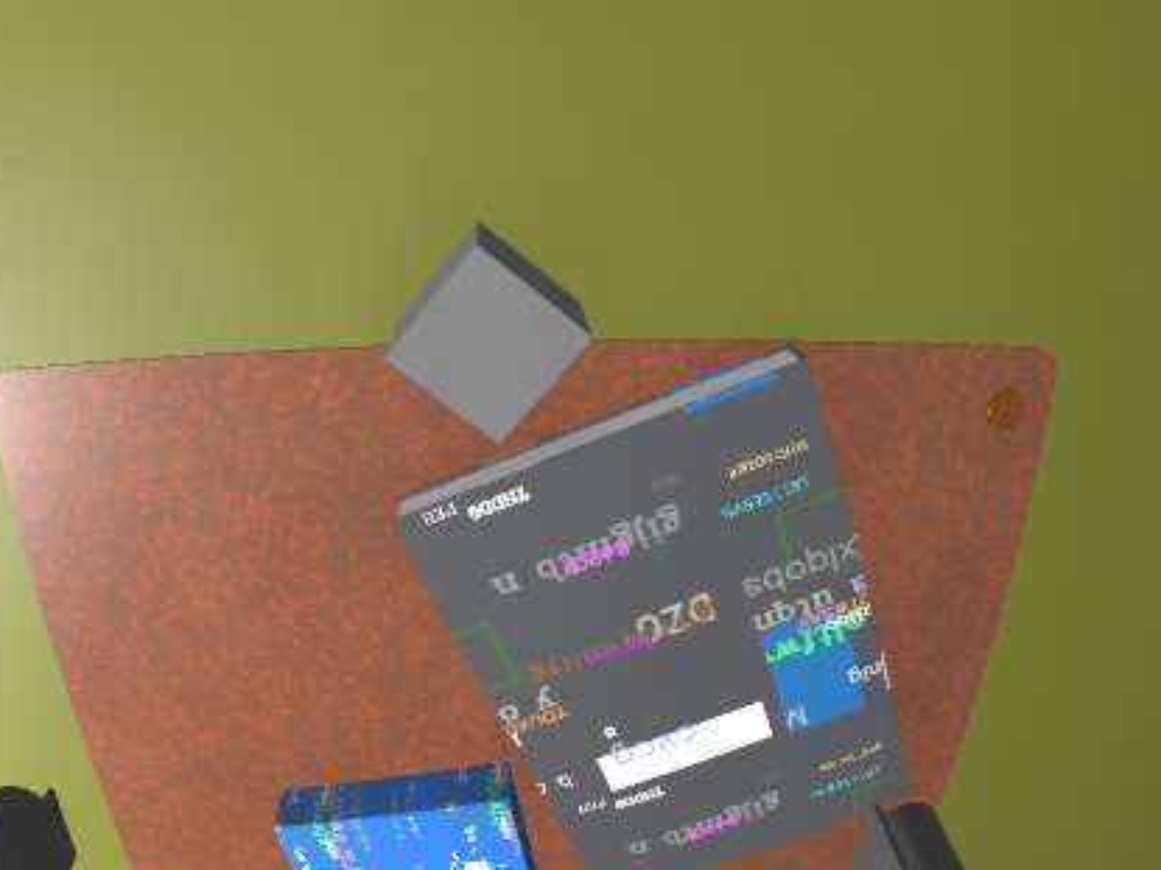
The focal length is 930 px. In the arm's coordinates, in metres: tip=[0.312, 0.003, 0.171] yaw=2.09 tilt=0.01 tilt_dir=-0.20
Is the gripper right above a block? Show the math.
Block: pixel (488, 334)
Where the gripper would land: (478, 300)
Gap right in the picture ≈ 0.003 m
Gap up in the picture ≈ -0.011 m
Picture right, in the arm's axes = (cos(yaw), sin(yaw)) = (cos(2.09), sin(2.09)) = (-0.496, 0.868)
Picture up, in the arm's axes = (-sin(yaw), cos(yaw)) = (-0.868, -0.496)
Move = gap right × picture right + gap up × picture up = 0.003 × (-0.496, 0.868) + (-0.011) × (-0.868, -0.496) = (0.008, 0.008) m
Target = tip + move = (0.312, 0.003) + (0.008, 0.008) = (0.320, 0.011) m
Length of the move = √(0.008² + 0.008²) = 0.011 m
Lined up (within 0.02 m)? 0.011 < 0.02, so yes
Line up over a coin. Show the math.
Coin: pixel (1005, 409)
Where the gripper would land: (478, 300)
Gap right in the picture ≈ 0.221 m
Gap up in the picture ≈ -0.042 m
Picture right, in the arm's axes = (cos(yaw), sin(yaw)) = (cos(2.09), sin(2.09)) = (-0.496, 0.868)
Picture up, in the arm's axes = (-sin(yaw), cos(yaw)) = (-0.868, -0.496)
Move = gap right × picture right + gap up × picture up = 0.221 × (-0.496, 0.868) + (-0.042) × (-0.868, -0.496) = (-0.073, 0.213) m
Target = tip + move = (0.312, 0.003) + (-0.073, 0.213) = (0.239, 0.216) m
Length of the move = √((-0.073)² + 0.213²) = 0.225 m
Lined up before moving (within 0.02 m)? 0.225 ≥ 0.02, so no
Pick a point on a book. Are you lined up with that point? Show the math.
Book: pixel (672, 622)
Where the gripper would land: (478, 300)
Gap right in the picture ≈ 0.082 m
Gap up in the picture ≈ -0.136 m
Picture right, in the arm's axes = (cos(yaw), sin(yaw)) = (cos(2.09), sin(2.09)) = (-0.496, 0.868)
Picture up, in the arm's axes = (-sin(yaw), cos(yaw)) = (-0.868, -0.496)
Move = gap right × picture right + gap up × picture up = 0.082 × (-0.496, 0.868) + (-0.136) × (-0.868, -0.496) = (0.077, 0.139) m
Target = tip + move = (0.312, 0.003) + (0.077, 0.139) = (0.389, 0.142) m
Length of the move = √(0.077² + 0.139²) = 0.159 m
Lined up (within 0.02 m)? 0.159 ≥ 0.02, so no
